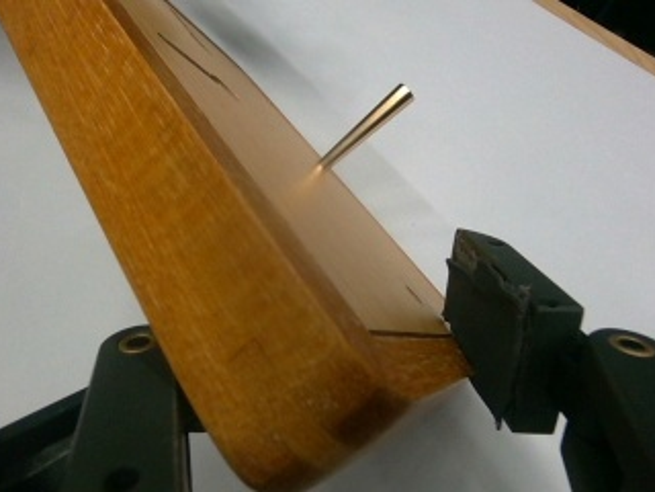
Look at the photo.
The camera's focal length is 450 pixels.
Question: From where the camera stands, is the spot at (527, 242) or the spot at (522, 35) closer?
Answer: spot at (527, 242)

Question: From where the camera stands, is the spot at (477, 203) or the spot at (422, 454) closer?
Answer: spot at (422, 454)

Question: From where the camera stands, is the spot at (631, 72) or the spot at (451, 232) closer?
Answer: spot at (451, 232)

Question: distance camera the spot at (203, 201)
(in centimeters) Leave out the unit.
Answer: 6.0

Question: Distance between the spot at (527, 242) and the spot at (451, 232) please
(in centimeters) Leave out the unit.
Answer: 3.5

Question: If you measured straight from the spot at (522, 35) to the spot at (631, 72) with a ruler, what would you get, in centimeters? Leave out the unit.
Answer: 8.1

